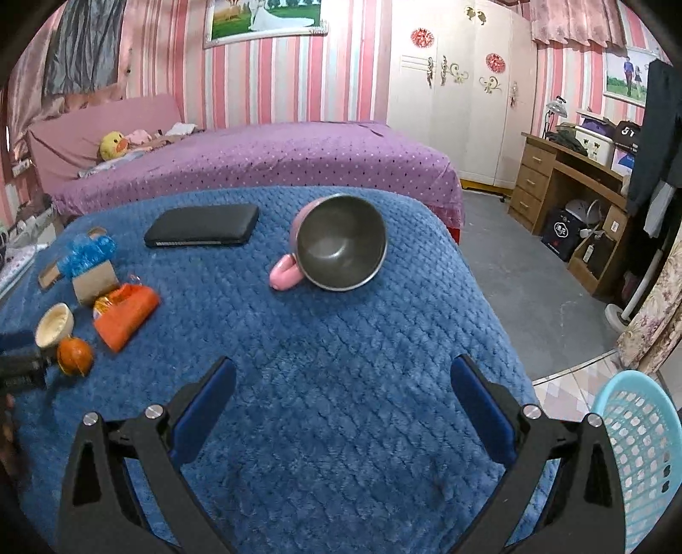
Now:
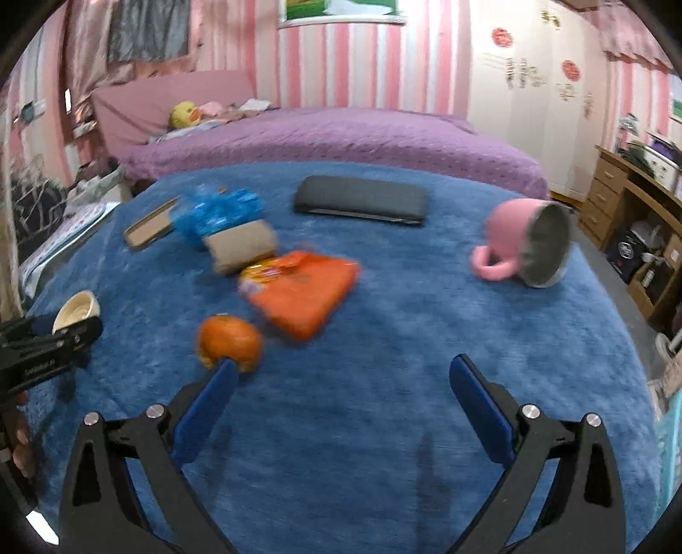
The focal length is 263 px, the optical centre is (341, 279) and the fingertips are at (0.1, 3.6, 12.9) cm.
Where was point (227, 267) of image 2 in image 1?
[84, 301]
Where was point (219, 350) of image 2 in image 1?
[66, 360]
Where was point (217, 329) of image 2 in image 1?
[65, 346]
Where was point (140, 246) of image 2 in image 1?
[47, 287]
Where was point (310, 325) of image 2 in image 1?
[117, 341]
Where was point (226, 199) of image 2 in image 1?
[91, 246]
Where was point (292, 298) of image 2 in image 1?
[112, 321]
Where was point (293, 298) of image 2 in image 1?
[113, 321]
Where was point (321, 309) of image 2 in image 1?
[125, 328]
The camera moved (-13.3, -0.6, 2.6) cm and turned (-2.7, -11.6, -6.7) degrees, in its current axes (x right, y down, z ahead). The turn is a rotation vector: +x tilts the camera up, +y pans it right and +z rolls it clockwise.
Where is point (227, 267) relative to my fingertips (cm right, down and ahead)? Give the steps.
In image 1: (84, 301)
Lens distortion: too large to triangulate
Estimated depth ≈ 18.8 cm
Right of the camera ≈ -8.7 cm
Down from the camera ≈ -0.9 cm
Offset = (right, down, depth) − fingertips = (-8.7, -0.9, 18.8) − (0.1, 3.6, 12.9) = (-8.8, -4.5, 5.9) cm
If I closed now, would that point be between the fingertips? no
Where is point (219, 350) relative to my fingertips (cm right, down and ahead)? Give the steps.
In image 1: (66, 360)
Lens distortion: too large to triangulate
Estimated depth ≈ 13.1 cm
Right of the camera ≈ -6.8 cm
Down from the camera ≈ 3.9 cm
Offset = (right, down, depth) − fingertips = (-6.8, 3.9, 13.1) − (0.1, 3.6, 12.9) = (-6.9, 0.3, 0.2) cm
If I closed now, would that point be between the fingertips? no
